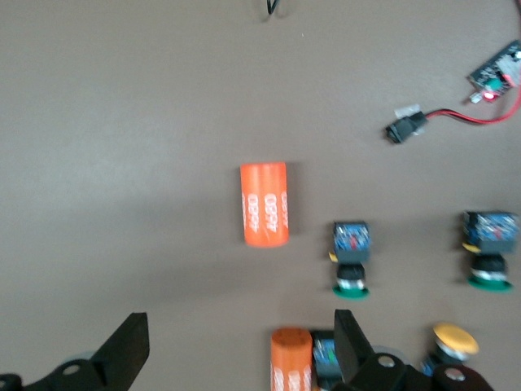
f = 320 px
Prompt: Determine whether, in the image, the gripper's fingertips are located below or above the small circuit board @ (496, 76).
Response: Below

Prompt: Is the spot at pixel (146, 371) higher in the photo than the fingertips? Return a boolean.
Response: False

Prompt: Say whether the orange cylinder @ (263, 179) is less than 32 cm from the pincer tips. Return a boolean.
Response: True

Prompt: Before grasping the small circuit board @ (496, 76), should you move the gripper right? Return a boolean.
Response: True

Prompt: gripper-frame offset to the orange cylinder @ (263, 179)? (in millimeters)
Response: 10 to the right, 68 up, 147 forward

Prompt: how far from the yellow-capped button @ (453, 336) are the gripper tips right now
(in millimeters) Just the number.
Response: 278

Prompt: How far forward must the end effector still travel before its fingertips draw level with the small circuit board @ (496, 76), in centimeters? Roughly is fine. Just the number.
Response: 15

